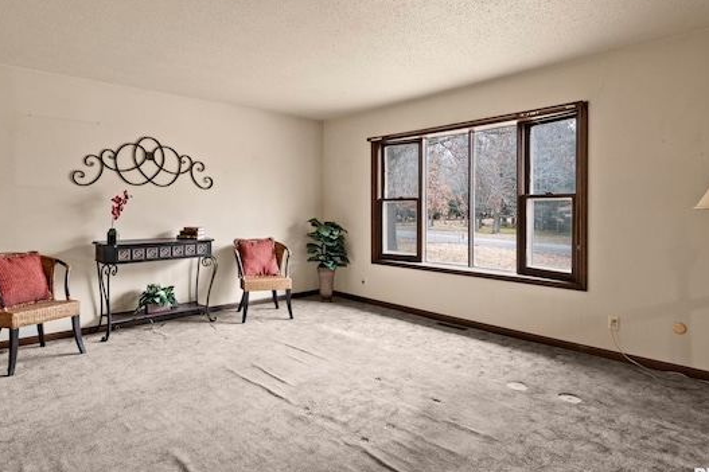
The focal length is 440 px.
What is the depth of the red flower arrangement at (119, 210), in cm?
429.9
